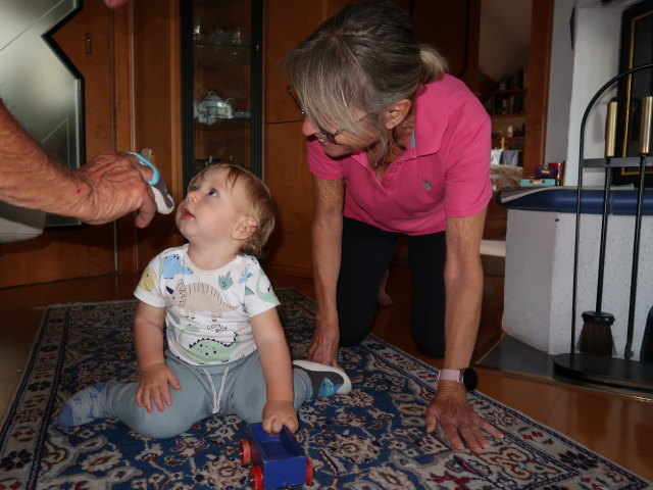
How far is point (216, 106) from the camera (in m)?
2.754
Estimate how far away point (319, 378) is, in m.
1.196
